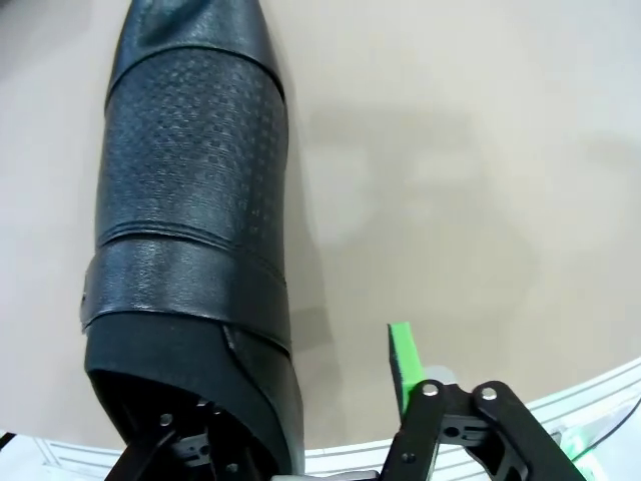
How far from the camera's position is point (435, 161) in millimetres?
165

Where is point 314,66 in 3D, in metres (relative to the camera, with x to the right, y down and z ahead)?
(-0.003, -0.084, 0.156)

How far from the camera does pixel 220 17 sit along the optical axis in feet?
0.389

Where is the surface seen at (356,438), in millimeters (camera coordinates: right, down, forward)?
(21, 119, 205)

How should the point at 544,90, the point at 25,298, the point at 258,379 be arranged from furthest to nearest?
the point at 25,298
the point at 544,90
the point at 258,379

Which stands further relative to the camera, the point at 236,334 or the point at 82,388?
the point at 82,388

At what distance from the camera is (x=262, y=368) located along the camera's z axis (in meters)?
0.105

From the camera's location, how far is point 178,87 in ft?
0.370

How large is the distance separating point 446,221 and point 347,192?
0.051 m

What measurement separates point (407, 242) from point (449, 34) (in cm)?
10.6

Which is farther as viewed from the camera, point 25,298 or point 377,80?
point 25,298

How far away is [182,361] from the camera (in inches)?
3.77

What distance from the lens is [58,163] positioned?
171 millimetres

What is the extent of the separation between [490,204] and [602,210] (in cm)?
7.8

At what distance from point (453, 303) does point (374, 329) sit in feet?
0.144

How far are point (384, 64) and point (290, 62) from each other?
0.044 metres

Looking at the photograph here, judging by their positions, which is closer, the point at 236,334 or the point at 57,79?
the point at 236,334

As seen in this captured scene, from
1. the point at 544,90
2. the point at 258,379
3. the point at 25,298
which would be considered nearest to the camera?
the point at 258,379

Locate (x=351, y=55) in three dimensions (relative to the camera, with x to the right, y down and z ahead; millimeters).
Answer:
(14, -89, 154)

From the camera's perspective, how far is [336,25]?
0.495 feet

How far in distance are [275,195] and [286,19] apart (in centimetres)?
9.2

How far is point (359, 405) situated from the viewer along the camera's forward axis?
19.9cm

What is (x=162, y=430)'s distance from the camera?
97mm
